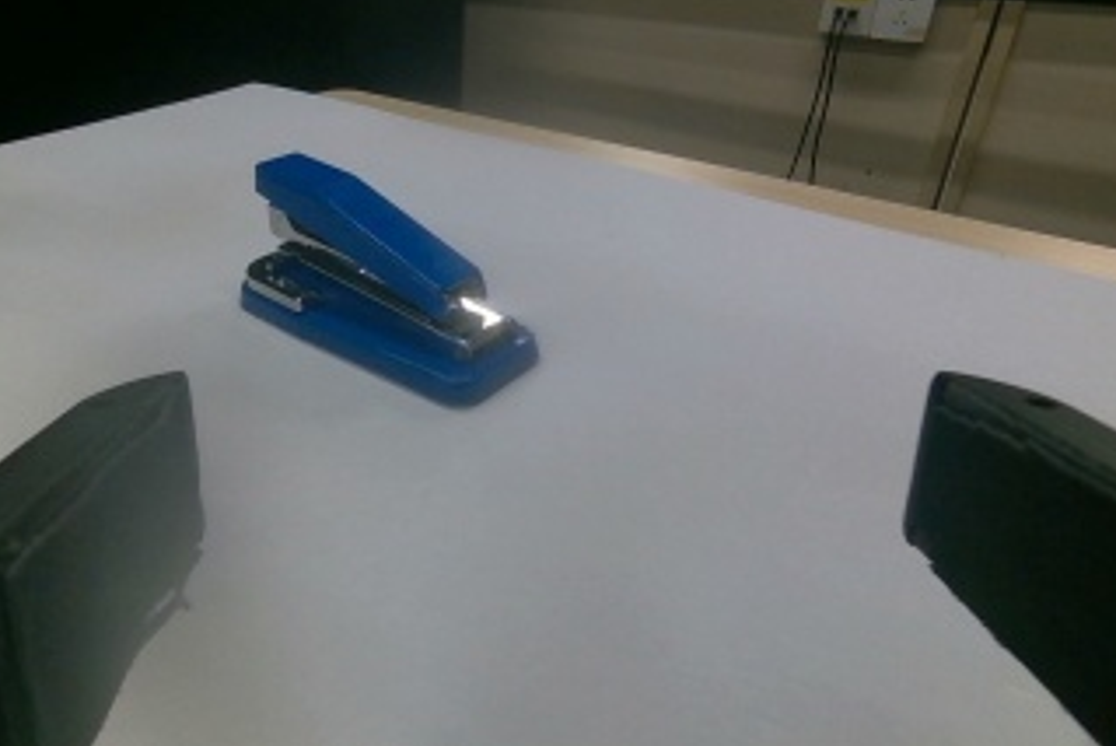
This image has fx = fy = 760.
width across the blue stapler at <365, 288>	5.7 cm.
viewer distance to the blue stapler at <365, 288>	29.4 cm.
